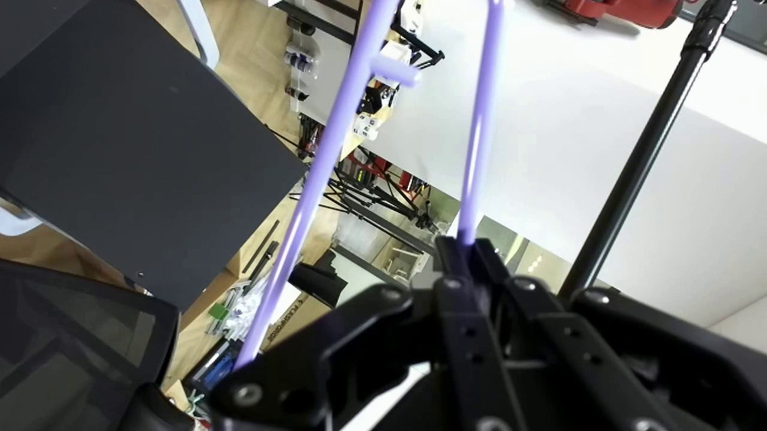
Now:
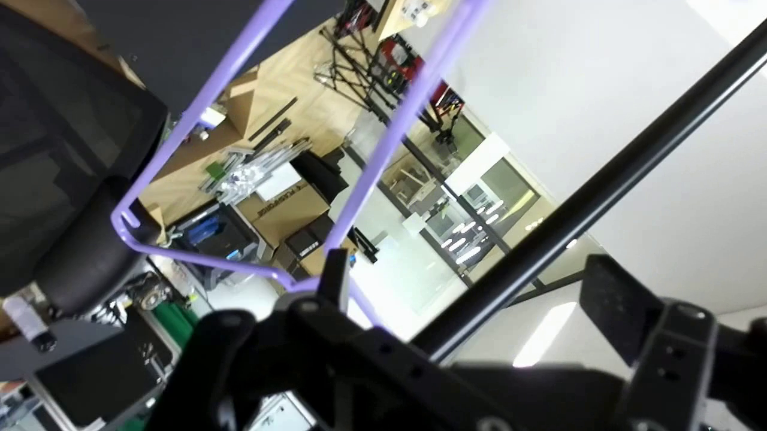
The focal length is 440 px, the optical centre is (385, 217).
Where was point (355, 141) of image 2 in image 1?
[341, 238]
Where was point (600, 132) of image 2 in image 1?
[559, 181]
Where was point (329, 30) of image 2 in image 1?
[294, 153]
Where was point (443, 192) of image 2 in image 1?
hidden
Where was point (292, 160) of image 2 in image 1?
[288, 278]
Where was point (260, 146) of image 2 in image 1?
[254, 274]
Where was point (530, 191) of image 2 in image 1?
[518, 235]
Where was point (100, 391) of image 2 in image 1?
out of view
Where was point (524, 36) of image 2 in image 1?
[464, 120]
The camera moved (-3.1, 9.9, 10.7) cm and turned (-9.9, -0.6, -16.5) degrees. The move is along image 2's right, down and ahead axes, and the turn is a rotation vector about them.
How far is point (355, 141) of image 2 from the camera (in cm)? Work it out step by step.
Same point in image 1: (341, 238)
Lens distortion: small
With the camera's turn undone = (341, 238) rotated by (9.9, 0.6, 16.5) degrees = (352, 150)
Disparity in y = 150 - 141 = 9 px, too small to triangulate
Depth: about 491.1 cm
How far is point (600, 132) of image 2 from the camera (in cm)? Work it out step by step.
Same point in image 1: (559, 181)
Lens distortion: small
With the camera's turn undone = (559, 181) rotated by (9.9, 0.6, 16.5) degrees = (582, 157)
Disparity in y = 157 - 132 = 25 px
Pixels from centre = 157 - 217 = -60 px
Depth = (focal length * move down - pixels from centre * move ahead) / disparity = (440 * 9.9 - (-60) * 10.7) / 25 = (4356 - (-642)) / 25 = 4998 / 25 = 199.9 cm
